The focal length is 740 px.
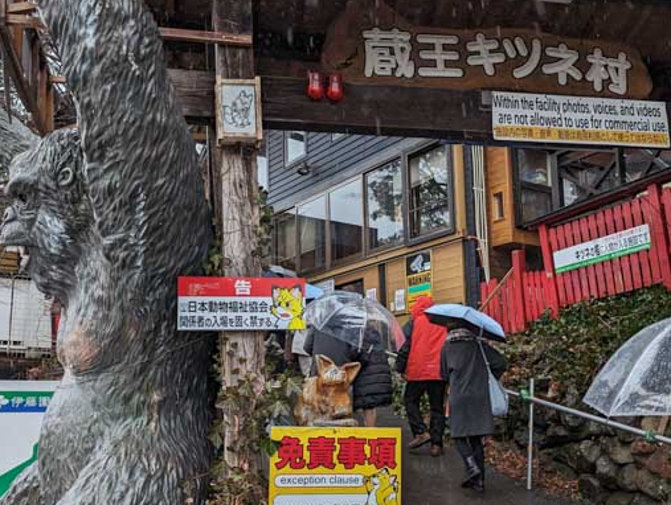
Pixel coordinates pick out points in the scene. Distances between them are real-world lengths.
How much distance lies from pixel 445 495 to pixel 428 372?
1562 millimetres

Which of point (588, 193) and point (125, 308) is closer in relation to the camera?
point (125, 308)

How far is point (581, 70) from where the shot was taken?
17.8 ft

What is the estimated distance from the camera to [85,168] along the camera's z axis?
11.3ft

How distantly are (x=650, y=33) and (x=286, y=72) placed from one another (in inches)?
116

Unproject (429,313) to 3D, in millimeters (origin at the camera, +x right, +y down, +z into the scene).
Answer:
(895, 588, 7047)

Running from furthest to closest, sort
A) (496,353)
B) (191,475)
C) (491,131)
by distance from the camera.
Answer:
(496,353), (491,131), (191,475)

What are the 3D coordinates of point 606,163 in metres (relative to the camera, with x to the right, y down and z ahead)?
(5.26, -1.72, 14.47)

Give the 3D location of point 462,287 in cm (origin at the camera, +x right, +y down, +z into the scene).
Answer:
(224, 62, 1306)

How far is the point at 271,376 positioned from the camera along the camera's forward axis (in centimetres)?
391

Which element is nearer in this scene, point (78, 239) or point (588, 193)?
point (78, 239)

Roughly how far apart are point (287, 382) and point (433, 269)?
1021 centimetres

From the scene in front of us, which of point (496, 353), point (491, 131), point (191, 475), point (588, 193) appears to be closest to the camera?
point (191, 475)

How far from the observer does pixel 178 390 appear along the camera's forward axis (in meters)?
3.68

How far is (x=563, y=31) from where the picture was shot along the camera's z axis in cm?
570

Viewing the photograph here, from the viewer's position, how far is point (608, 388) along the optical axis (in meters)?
3.31

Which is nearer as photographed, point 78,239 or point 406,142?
point 78,239

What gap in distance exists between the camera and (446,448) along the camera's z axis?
8.74 m

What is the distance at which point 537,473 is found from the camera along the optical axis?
776 centimetres

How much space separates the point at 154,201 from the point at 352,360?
4.20 metres

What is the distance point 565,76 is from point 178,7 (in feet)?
9.12

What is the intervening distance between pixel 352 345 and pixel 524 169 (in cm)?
707

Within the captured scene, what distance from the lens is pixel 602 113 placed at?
5259 mm
